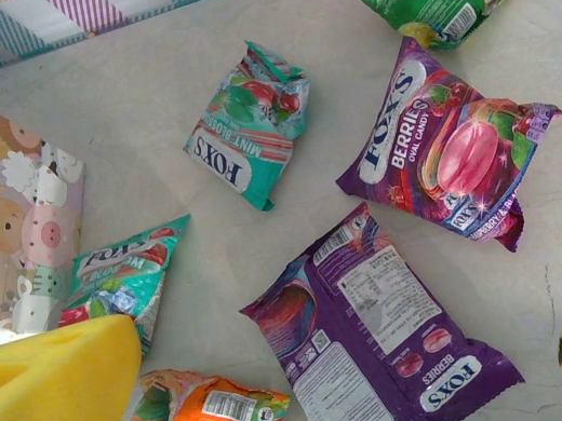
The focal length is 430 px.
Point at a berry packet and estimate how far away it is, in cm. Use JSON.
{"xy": [373, 355], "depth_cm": 27.6}
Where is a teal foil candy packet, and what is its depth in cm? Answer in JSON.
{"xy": [253, 120], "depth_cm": 37.7}
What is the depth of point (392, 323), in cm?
27.8
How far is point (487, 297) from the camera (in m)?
0.29
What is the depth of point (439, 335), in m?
0.27
